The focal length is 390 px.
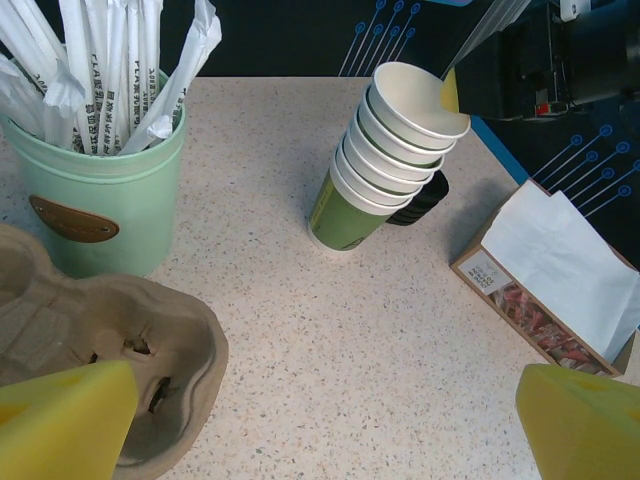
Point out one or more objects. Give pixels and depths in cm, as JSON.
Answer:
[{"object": "napkin box", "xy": [545, 270], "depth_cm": 51.2}, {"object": "moulded cup carrier", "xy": [110, 330], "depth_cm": 25.7}]

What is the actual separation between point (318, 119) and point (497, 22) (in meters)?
0.402

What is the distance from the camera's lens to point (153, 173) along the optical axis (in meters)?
0.252

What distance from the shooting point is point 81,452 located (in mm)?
75

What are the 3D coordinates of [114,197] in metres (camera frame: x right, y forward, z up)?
(-0.131, 0.247, 0.027)

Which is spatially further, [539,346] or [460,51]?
[460,51]

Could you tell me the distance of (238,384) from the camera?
12.91 inches

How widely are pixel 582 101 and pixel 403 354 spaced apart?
27.2 centimetres

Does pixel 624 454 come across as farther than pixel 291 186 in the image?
No

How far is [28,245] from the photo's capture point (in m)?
0.227

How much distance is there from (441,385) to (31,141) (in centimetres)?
39.6

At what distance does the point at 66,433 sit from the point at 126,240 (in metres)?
0.244

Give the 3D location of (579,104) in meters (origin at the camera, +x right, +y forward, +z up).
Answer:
(0.172, 0.255, 0.089)

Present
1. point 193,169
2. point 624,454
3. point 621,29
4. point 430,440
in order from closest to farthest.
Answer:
1. point 624,454
2. point 621,29
3. point 430,440
4. point 193,169

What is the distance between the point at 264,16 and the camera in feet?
1.640

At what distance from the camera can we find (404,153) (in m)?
0.303

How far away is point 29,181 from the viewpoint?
24.3 cm

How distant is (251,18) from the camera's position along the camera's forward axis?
494mm
